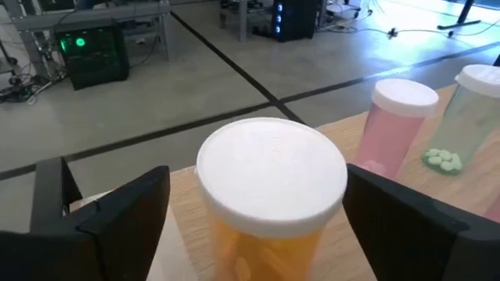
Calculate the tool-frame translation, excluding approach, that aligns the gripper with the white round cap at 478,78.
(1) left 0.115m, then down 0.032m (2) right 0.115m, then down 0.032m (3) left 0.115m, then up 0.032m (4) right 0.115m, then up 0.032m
4

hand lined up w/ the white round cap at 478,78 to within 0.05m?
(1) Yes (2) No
2

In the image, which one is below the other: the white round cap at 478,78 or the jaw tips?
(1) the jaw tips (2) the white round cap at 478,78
1

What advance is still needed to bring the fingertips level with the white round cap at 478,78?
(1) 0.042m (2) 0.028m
1

